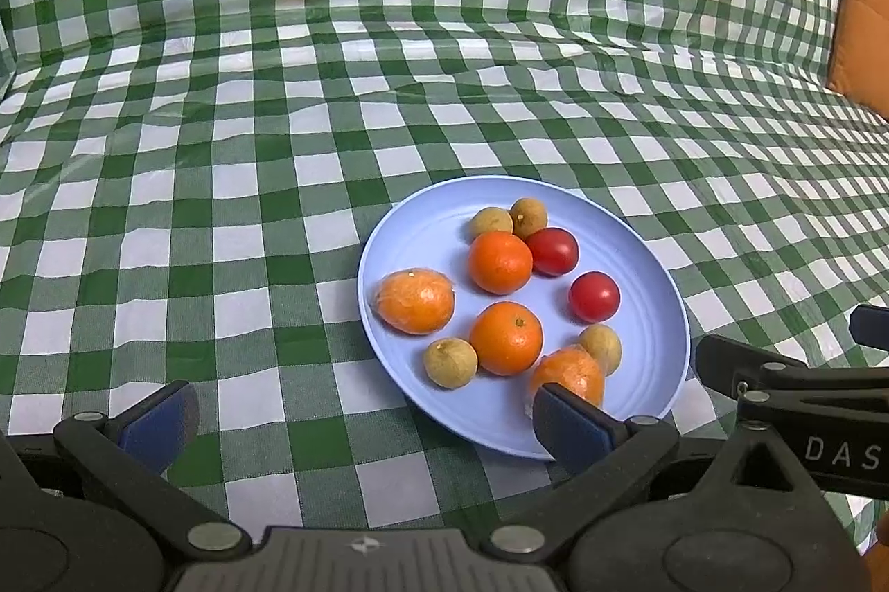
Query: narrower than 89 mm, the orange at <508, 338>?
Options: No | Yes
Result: Yes
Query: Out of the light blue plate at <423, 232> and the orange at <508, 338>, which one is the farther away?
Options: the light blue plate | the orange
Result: the light blue plate
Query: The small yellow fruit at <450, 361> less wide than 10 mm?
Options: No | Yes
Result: No
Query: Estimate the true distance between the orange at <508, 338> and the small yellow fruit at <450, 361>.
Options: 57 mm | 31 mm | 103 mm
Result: 31 mm
